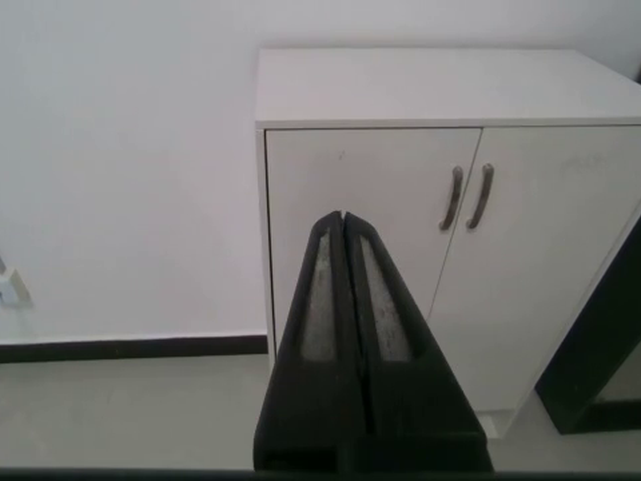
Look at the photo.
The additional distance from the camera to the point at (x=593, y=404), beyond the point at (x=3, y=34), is 36.9 cm.
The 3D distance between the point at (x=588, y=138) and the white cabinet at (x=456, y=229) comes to 19.6 cm.
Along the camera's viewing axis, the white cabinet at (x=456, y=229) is 63.0 cm out.
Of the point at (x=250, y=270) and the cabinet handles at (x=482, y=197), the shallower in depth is the cabinet handles at (x=482, y=197).
